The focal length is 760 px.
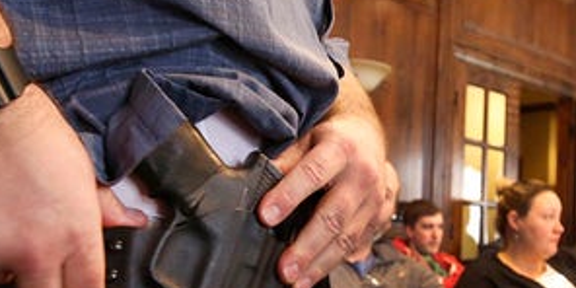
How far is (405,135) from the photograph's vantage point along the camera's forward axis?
13.9 ft

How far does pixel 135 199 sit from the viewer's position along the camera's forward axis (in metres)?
0.54

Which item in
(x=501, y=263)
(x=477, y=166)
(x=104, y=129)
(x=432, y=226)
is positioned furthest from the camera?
(x=477, y=166)

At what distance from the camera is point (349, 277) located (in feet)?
8.91

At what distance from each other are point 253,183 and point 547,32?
5142mm

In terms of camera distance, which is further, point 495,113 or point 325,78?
point 495,113

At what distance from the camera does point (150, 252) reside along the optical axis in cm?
52

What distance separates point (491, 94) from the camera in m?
4.83

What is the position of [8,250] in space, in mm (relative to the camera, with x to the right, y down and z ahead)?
(-159, 60, 435)

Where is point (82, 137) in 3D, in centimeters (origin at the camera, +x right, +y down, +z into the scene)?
(-14, 0, 52)

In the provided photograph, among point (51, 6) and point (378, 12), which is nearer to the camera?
point (51, 6)

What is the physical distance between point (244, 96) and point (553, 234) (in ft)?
8.89

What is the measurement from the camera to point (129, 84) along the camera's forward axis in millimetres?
537

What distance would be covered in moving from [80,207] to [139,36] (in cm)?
14

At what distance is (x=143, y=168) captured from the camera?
51 cm

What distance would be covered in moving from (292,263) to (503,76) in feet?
15.1

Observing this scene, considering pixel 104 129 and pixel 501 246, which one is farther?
pixel 501 246

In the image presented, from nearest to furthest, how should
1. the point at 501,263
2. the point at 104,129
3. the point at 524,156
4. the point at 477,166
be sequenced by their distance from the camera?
the point at 104,129, the point at 501,263, the point at 477,166, the point at 524,156

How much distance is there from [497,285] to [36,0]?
262cm

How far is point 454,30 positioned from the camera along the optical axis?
178 inches

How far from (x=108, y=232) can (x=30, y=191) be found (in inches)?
3.0

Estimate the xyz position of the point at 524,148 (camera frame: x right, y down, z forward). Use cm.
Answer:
(235, 5, 749)

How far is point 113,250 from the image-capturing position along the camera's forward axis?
0.50 meters
